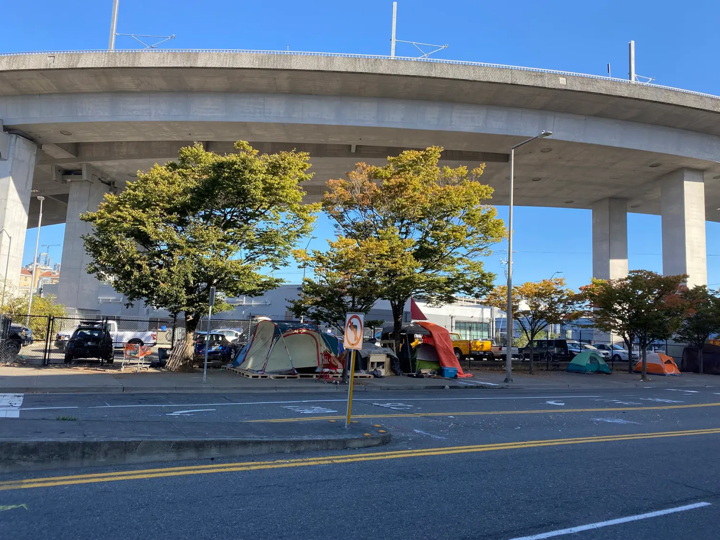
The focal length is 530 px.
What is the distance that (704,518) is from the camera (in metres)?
5.41

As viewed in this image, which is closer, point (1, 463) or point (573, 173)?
point (1, 463)

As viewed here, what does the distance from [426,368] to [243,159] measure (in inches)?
453

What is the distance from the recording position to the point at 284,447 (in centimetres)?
760

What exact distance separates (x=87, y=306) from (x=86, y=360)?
19.2 meters

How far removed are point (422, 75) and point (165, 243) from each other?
15808 millimetres

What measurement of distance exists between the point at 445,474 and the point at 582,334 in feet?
261

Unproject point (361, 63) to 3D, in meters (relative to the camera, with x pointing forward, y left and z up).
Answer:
(26.81, -0.06, 10.53)

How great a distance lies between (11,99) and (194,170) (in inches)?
658

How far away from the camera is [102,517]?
4730 millimetres

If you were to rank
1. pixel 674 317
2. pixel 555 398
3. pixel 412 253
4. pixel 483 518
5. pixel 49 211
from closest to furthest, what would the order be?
1. pixel 483 518
2. pixel 555 398
3. pixel 412 253
4. pixel 674 317
5. pixel 49 211

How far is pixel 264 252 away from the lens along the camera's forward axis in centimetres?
2008

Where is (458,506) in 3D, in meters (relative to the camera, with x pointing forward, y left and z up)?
(5.48, -1.03, -2.46)

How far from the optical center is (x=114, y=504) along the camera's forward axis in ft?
16.7

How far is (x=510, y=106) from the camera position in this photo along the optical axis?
1166 inches

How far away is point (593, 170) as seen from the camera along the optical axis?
116 ft

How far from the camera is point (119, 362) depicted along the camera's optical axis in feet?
71.5

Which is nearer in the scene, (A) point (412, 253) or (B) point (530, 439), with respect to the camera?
(B) point (530, 439)

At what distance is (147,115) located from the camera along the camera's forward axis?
28641 millimetres

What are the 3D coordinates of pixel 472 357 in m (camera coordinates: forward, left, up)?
(33.88, -7.24, -5.62)

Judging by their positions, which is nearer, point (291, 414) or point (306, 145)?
point (291, 414)

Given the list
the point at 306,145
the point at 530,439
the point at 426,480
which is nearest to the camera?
the point at 426,480

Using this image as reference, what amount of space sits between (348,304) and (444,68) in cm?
1411
